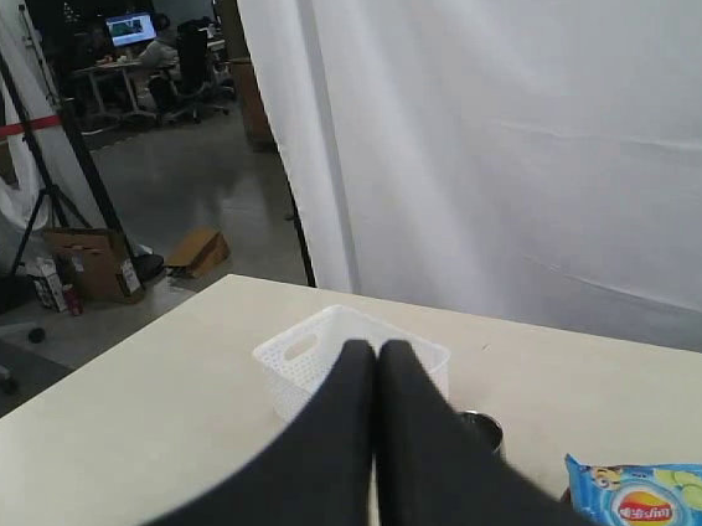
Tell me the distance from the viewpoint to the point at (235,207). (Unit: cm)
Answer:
The depth is 424.0 centimetres.
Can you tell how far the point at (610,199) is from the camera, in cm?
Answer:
Estimated at 100.8 centimetres.
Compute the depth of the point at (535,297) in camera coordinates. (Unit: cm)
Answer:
The camera is 115.6 centimetres from the point at (535,297).
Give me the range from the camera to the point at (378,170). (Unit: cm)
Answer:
It's about 111.8 centimetres away.
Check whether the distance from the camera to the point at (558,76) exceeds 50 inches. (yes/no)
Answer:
no
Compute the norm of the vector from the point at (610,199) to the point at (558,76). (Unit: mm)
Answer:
They're about 222 millimetres apart.
